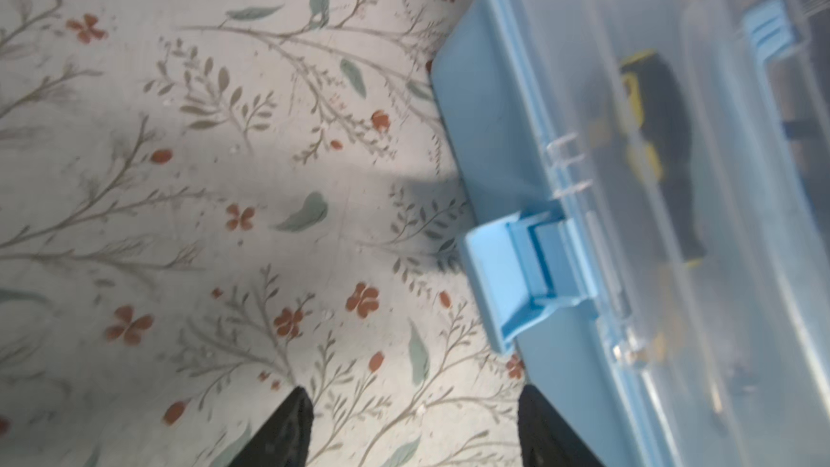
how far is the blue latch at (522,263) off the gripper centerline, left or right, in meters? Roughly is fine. 0.05 meters to the right.
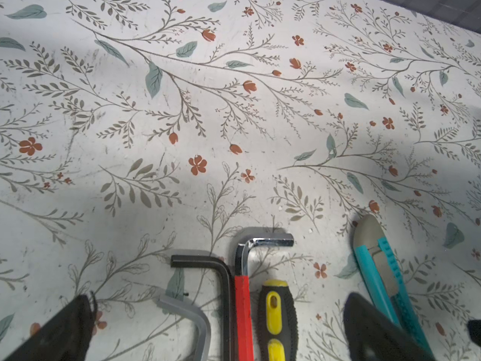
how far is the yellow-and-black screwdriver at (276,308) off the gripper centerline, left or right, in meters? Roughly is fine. 0.04 meters to the right.
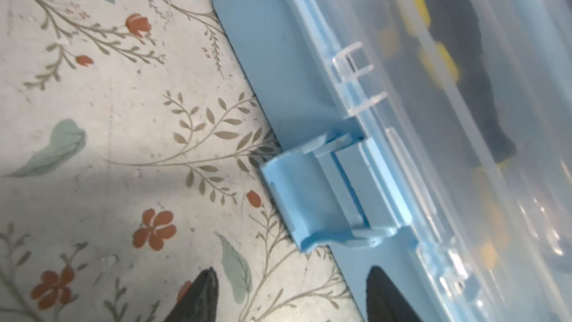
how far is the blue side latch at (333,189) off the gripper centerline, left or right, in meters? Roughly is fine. 0.02 meters to the right.
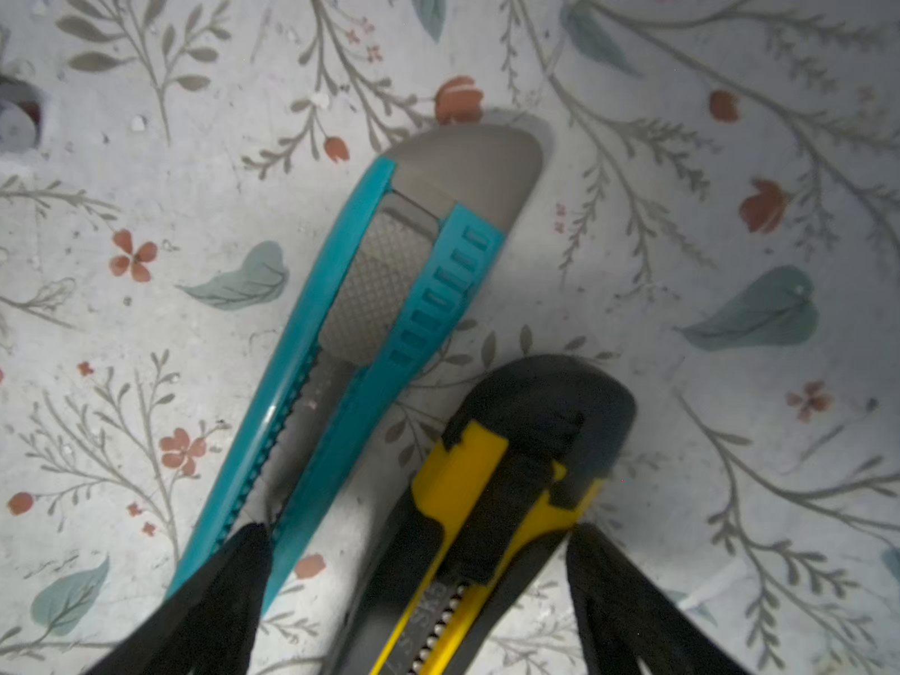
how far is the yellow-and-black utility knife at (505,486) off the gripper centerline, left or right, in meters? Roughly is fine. 0.02 meters to the right.
